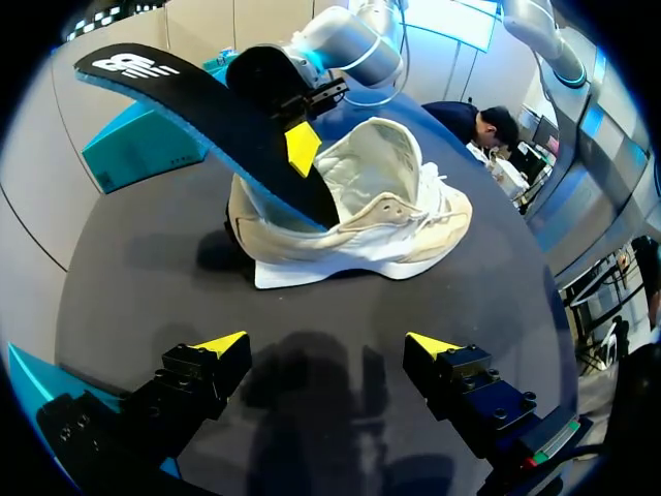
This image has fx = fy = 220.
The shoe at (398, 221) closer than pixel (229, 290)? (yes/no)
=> yes
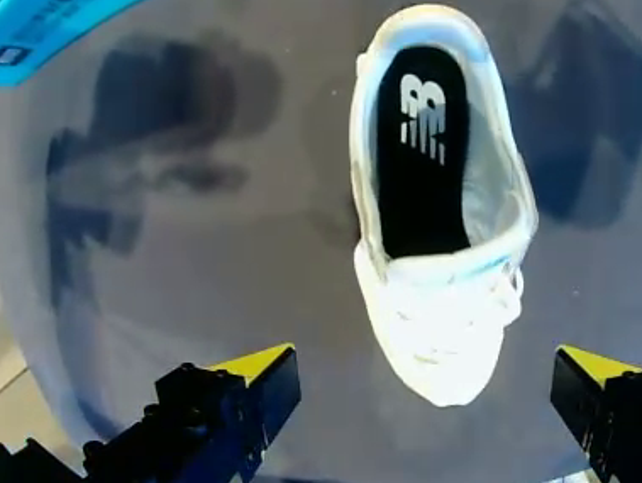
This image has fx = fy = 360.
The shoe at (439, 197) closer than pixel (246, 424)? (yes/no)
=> no
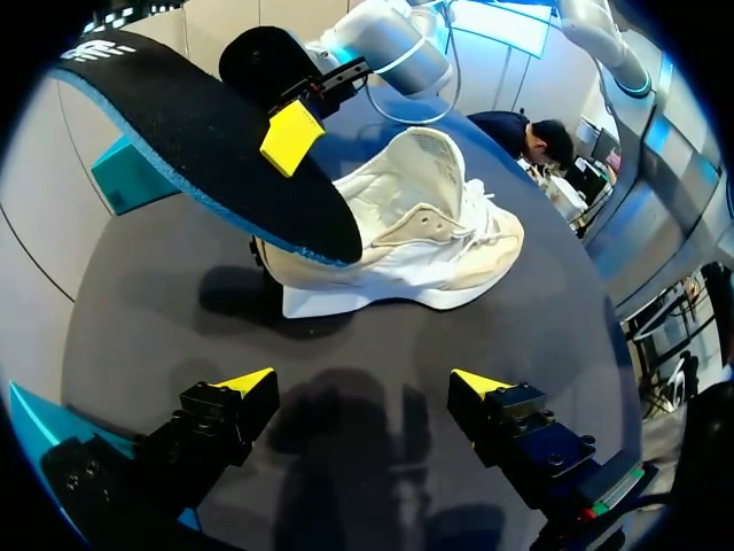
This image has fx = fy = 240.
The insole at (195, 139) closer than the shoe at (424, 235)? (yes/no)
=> yes
